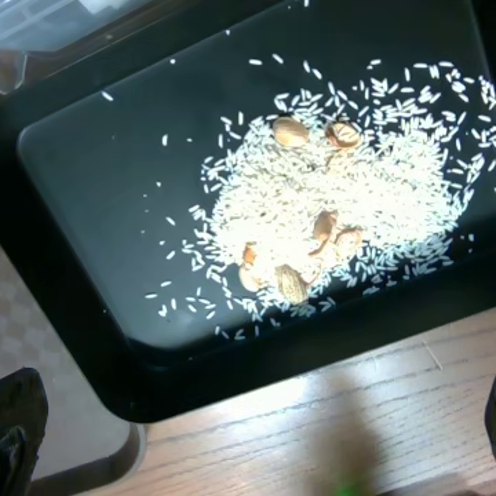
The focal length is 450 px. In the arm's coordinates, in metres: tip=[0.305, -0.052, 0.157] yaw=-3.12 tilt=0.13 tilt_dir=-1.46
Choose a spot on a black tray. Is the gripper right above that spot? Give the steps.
Black tray: at (61, 157)
Going straight down, the gripper lands at: (265, 223)
Gap right in the picture ~ -0.113 m
Gap up in the picture ~ 0.036 m
Picture right, in the arm's axes = (cos(yaw), sin(yaw)) = (cos(-3.12), sin(-3.12)) = (-1.000, -0.022)
Picture up, in the arm's axes = (-sin(yaw), cos(yaw)) = (0.022, -1.000)
Move = gap right * picture right + gap up * picture up = -0.113 * (-1.000, -0.022) + 0.036 * (0.022, -1.000) = (0.114, -0.034) m
New position = tip + move = (0.305, -0.052) + (0.114, -0.034) = (0.419, -0.086) m
Length of the move = sqrt(0.114**2 + (-0.034)**2) = 0.119 m
Lined up (within 0.02 m)? 0.119 >= 0.02, so no
